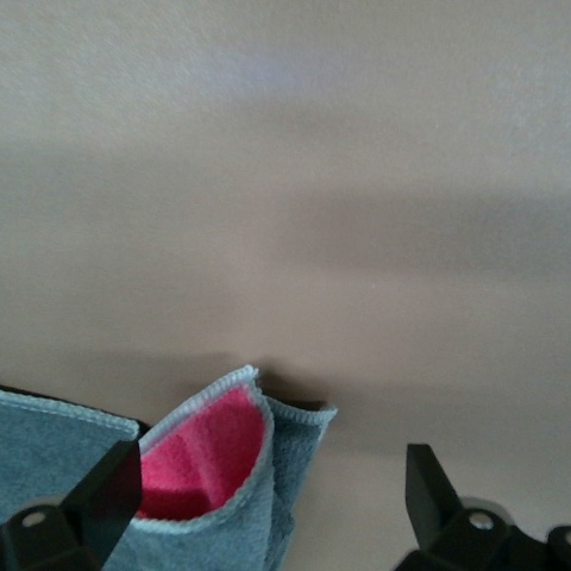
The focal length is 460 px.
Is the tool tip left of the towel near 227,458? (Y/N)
N.

